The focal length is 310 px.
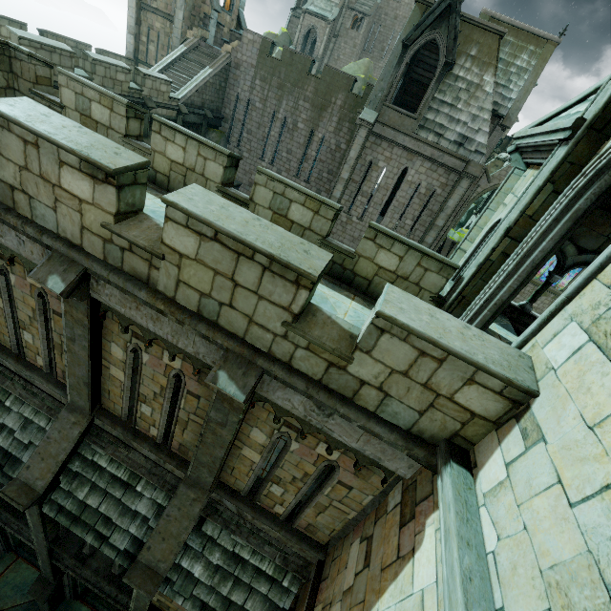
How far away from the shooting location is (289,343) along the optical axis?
4.19 meters

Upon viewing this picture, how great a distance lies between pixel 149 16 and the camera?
23453mm

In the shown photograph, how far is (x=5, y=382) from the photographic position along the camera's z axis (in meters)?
7.61

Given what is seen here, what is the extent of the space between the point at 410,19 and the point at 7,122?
21.3 metres

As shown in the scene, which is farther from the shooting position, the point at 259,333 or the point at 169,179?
the point at 169,179

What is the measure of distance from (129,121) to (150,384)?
249 inches

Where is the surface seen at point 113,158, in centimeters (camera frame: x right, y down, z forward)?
(-256, -195, 407)

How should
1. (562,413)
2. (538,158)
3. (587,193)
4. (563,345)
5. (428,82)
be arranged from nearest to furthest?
(562,413), (563,345), (587,193), (538,158), (428,82)

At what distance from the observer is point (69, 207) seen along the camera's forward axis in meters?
4.47

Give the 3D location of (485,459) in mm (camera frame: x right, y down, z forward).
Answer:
(2124, 1820, 3605)

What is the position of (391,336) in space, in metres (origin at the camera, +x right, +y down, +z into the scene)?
(1.03, 0.37, 3.65)

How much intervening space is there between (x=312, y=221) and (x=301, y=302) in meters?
3.52

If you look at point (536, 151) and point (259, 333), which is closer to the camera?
point (259, 333)

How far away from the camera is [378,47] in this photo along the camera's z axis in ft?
155

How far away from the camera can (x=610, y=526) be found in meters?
2.11

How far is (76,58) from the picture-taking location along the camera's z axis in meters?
16.4

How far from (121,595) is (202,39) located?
31.7m

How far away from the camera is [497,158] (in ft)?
127

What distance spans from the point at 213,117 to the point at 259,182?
19967 millimetres

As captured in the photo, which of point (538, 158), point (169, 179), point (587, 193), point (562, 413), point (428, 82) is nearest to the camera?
point (562, 413)

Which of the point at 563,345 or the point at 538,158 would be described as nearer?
the point at 563,345

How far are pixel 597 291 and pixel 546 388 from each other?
1178mm

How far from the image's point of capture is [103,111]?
7.40 metres
